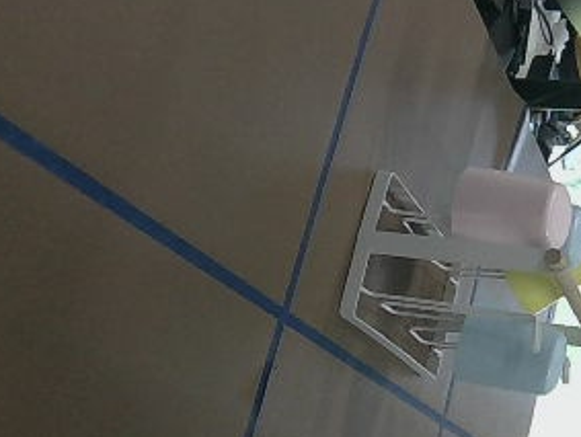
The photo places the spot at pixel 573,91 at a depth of 1258mm.
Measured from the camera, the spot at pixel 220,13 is 604mm away.
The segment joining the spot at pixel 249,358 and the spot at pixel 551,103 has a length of 769mm.
